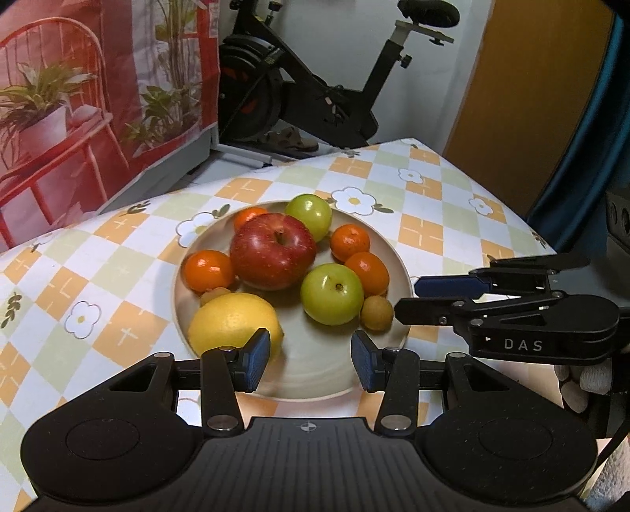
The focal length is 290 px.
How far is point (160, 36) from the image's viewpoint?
606mm

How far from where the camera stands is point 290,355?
219 millimetres

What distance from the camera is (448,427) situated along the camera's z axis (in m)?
0.054

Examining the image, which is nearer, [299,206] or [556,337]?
[556,337]

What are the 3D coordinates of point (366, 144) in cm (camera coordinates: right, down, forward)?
(22.9, -49.2, 110.7)

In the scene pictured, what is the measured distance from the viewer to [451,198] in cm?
38.6

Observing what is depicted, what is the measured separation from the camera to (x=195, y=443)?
52 mm

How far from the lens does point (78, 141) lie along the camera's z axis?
538 mm

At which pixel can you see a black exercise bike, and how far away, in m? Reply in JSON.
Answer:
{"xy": [315, 91], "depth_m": 0.883}

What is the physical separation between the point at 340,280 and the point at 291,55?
107.2 centimetres

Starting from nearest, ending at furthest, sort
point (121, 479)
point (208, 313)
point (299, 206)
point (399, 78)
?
point (121, 479)
point (208, 313)
point (299, 206)
point (399, 78)

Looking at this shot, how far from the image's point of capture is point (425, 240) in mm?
320

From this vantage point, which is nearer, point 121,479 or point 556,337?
point 121,479

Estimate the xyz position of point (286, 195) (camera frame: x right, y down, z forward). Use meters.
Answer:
(-0.028, -0.086, 0.350)

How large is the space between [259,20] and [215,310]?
116.2cm

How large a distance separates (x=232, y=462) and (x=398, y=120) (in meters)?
1.444

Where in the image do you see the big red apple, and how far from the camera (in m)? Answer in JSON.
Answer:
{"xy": [273, 250], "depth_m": 0.212}

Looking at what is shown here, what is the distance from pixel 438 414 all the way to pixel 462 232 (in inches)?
9.26

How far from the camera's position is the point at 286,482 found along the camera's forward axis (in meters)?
0.042
